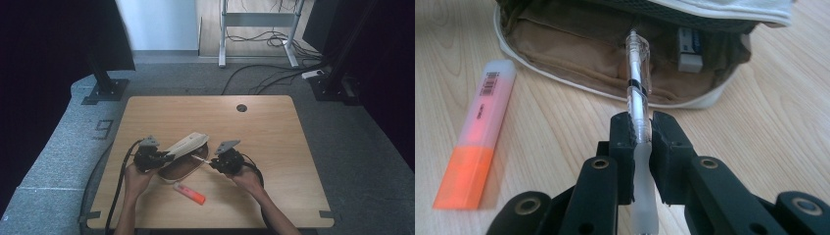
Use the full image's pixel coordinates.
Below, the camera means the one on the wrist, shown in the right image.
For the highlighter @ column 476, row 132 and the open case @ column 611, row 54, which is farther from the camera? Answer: open case
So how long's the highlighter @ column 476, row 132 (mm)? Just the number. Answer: 115
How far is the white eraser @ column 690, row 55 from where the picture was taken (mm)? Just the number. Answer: 167
